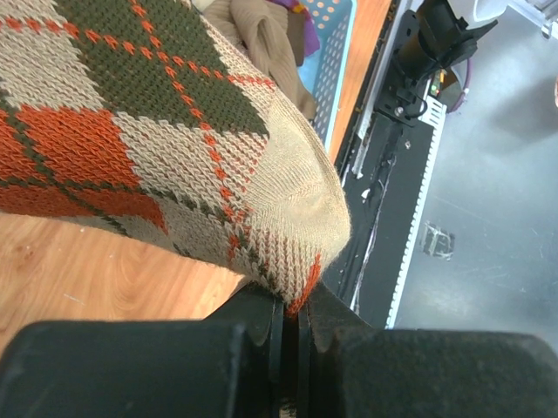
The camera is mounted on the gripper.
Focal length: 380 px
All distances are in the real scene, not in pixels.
Euclidean the spot at pixel <540, 70>–the spot at pixel <235, 264>: 81.4 cm.
the spot at pixel <307, 88> ↔ the spot at pixel <549, 97> distance: 49.2 cm.
the spot at pixel <307, 88> depth: 51.1 cm.
d(the spot at pixel <309, 138>, the spot at pixel <46, 254>): 37.4 cm.
the spot at pixel <309, 138> depth value: 11.1 cm.
